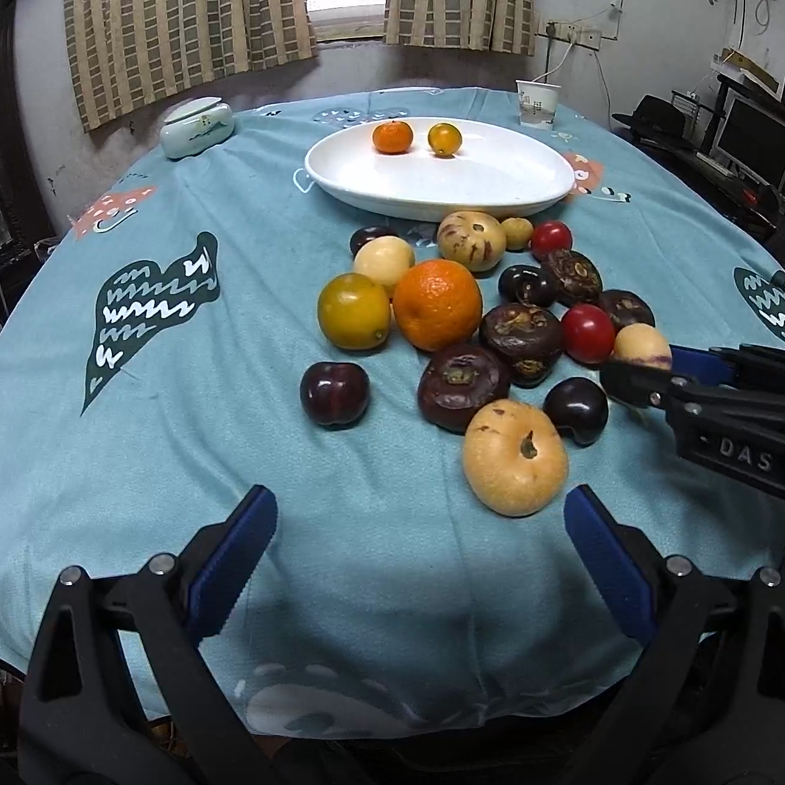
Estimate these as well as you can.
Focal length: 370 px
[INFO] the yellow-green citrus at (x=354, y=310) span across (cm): 3.7
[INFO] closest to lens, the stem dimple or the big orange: stem dimple
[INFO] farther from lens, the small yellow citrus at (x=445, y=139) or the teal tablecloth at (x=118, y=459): small yellow citrus
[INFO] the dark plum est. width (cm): 3.2
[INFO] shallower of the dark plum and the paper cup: dark plum
